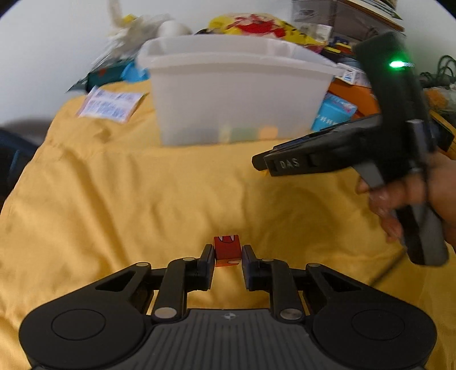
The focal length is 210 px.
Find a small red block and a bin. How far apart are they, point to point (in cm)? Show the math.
Small red block: pixel (227, 249), depth ≈ 14.7 cm
Bin: pixel (236, 94), depth ≈ 23.8 cm
Difference in the image plane ≈ 16.7 cm
Depth difference = 23.8 − 14.7 = 9.1 cm
Straight-line distance = √(difference in the image plane² + depth difference²) = √(16.7² + 9.1²) = 19.0 cm
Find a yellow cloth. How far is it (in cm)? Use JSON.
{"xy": [142, 205], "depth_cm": 21.2}
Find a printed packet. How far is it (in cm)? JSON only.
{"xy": [111, 104], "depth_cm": 33.5}
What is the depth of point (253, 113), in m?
0.269
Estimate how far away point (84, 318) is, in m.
0.049
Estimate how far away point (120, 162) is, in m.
0.252
